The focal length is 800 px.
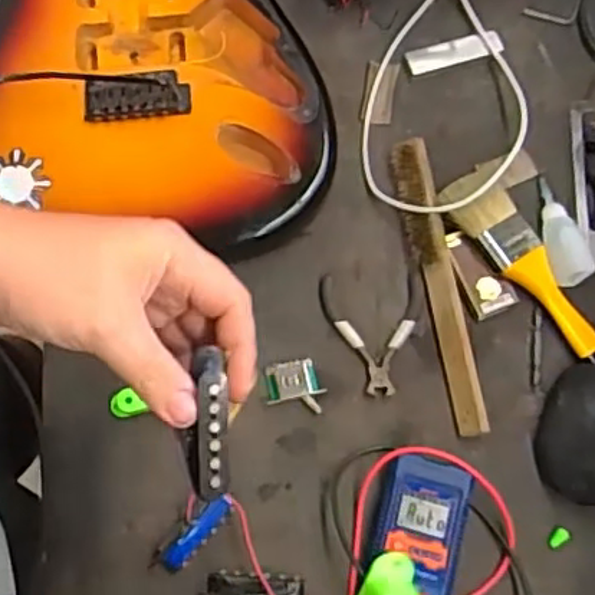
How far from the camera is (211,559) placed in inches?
22.63

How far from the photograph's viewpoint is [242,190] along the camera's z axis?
0.615 metres

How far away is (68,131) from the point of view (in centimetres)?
61.3

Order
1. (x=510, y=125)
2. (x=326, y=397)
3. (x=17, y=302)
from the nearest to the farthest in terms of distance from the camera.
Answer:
1. (x=17, y=302)
2. (x=326, y=397)
3. (x=510, y=125)

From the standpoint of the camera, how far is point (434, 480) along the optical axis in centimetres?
57.2

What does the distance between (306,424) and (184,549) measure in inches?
4.93

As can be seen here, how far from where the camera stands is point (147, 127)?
0.620 metres

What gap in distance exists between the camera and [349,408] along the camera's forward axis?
0.603 m

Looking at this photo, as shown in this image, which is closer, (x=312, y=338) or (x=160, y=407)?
(x=160, y=407)

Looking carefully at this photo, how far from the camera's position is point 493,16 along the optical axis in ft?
2.283

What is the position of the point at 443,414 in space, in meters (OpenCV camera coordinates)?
(0.107, 0.086, 0.604)

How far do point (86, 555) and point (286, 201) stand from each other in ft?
0.979

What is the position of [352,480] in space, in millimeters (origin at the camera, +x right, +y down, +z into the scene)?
(40, 132, 589)

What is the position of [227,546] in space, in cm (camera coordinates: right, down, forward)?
(-5.1, 18.0, 58.2)

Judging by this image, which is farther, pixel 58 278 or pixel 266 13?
pixel 266 13

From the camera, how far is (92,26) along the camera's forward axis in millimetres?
651

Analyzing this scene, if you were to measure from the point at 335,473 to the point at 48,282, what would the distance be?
11.96 inches

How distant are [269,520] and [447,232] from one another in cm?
26.1

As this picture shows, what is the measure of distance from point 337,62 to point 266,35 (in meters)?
0.067

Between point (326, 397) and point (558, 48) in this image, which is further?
point (558, 48)

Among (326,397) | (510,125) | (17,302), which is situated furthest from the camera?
(510,125)

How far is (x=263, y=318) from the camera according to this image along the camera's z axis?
631mm

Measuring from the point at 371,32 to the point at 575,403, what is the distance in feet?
1.140
